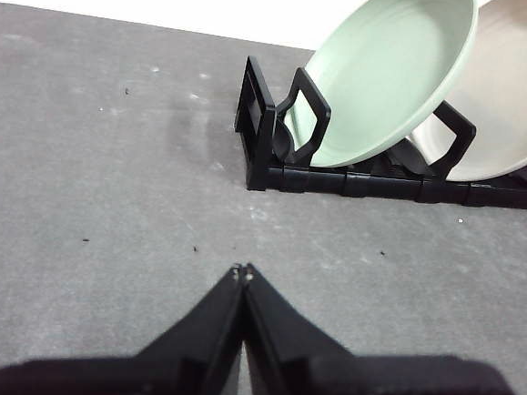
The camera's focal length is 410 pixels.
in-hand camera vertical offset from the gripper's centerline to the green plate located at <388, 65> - 49 millimeters up
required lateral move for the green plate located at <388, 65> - right
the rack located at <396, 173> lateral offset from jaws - 149 millimeters to the right
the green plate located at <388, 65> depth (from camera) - 381 millimeters
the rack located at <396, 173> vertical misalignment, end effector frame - 49 millimeters down
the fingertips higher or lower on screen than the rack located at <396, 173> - lower
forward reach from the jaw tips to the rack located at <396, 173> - 267 millimeters
